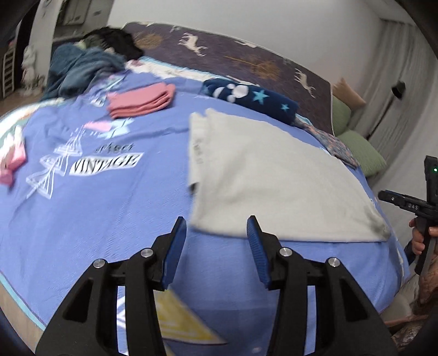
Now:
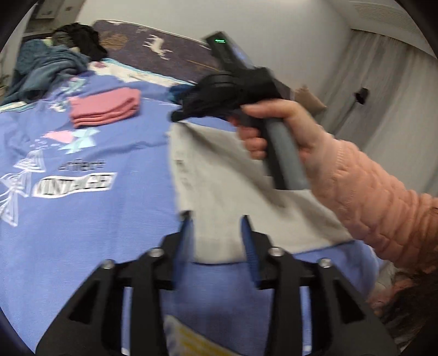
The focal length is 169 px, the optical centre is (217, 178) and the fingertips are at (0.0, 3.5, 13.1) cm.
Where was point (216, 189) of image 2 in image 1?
[231, 170]
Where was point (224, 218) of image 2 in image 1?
[236, 200]
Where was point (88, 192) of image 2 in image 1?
[117, 169]
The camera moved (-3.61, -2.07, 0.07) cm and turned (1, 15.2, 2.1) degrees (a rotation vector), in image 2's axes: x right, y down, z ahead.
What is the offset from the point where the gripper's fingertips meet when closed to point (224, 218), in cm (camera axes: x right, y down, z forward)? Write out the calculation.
In image 1: (236, 200)
Lens distortion: small
With the camera's turn undone = (236, 200) rotated by (-1, -15.2, -2.1) degrees = (192, 203)
Shift in x = 192 - 224 = -32 px
Pixels from centre = 192 - 217 = -25 px
Depth = (focal length × move right - pixels from centre × move ahead) / shift = (169 × (-3.61) - (-25) × 0.07) / (-32) = (-610.09 - (-1.75)) / (-32) = -608.34 / (-32) = 19.0 cm
Right of the camera = (x - centre x) × depth / focal length = (224 - 217) × 19.0 / 169 = 0.8 cm
Down from the camera = (y - centre y) × depth / focal length = (218 - 178) × 19.0 / 169 = 4.5 cm
From the fingertips = (right, down, depth) - fingertips = (0.8, 4.5, 19.0) - (0.0, 3.5, 13.1) = (0.8, 1.0, 5.9) cm
Between the fingers? no
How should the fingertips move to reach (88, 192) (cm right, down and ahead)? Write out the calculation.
In image 1: (117, 169)
Lens distortion: too large to triangulate
Depth ≈ 17.5 cm
Right of the camera ≈ -16.9 cm
Down from the camera ≈ 1.8 cm
From the fingertips = (right, down, depth) - fingertips = (-16.9, 1.8, 17.5) - (0.0, 3.5, 13.1) = (-16.9, -1.7, 4.4) cm
Between the fingers? no
